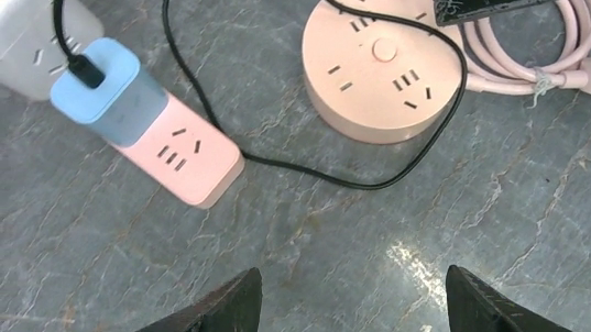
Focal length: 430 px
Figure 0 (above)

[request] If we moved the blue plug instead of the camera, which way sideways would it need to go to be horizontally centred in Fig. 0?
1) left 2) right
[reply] 2)
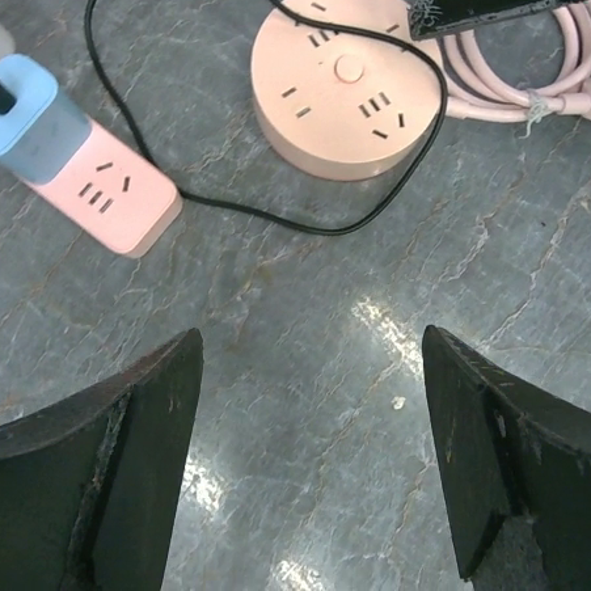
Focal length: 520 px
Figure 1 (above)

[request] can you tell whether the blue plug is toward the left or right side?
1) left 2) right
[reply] 1)
